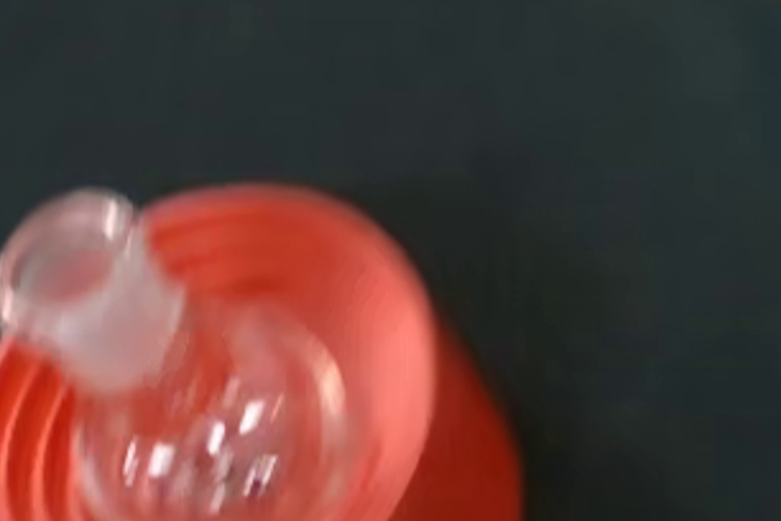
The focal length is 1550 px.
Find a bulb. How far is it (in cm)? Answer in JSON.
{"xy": [210, 397], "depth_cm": 26.6}
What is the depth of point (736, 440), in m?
0.285
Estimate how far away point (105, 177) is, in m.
0.391
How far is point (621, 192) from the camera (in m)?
0.328
